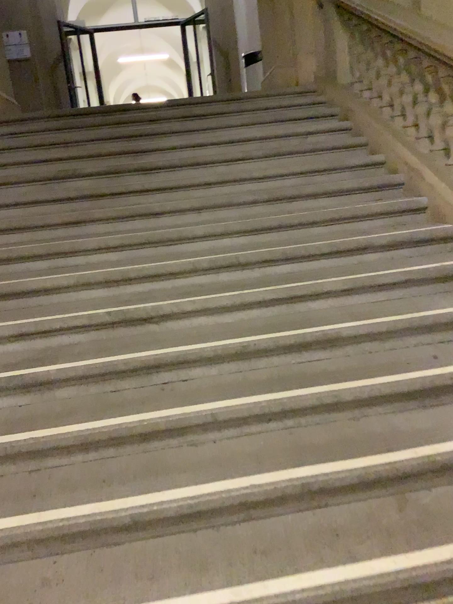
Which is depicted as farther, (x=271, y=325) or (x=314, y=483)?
(x=271, y=325)

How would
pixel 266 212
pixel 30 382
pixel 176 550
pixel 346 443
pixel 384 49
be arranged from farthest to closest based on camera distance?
pixel 384 49 → pixel 266 212 → pixel 30 382 → pixel 346 443 → pixel 176 550

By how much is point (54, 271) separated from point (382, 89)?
290 centimetres

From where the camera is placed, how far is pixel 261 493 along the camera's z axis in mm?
1741

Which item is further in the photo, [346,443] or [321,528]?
[346,443]

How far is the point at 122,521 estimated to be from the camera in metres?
1.69

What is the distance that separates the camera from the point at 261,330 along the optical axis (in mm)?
2479

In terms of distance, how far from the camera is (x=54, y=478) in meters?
1.90

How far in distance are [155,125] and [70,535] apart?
3.86 m

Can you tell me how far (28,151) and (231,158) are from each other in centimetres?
174

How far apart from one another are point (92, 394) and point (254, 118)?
10.8ft

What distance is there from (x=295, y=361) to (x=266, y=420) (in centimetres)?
35

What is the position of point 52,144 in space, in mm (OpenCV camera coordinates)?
(-1517, -1324, 4391)

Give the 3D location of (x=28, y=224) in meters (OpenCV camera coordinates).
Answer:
(-1.29, -0.47, 3.29)

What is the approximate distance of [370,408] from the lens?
2.10m

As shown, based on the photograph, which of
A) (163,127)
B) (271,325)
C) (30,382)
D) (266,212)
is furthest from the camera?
(163,127)

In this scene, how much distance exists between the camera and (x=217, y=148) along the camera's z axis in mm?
4172

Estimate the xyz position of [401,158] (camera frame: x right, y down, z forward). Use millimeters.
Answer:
(1248, -976, 3570)

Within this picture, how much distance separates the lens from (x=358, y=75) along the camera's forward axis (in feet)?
14.7

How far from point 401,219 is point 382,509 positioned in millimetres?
1949

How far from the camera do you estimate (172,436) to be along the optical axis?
6.64ft

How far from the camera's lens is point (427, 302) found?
2533mm
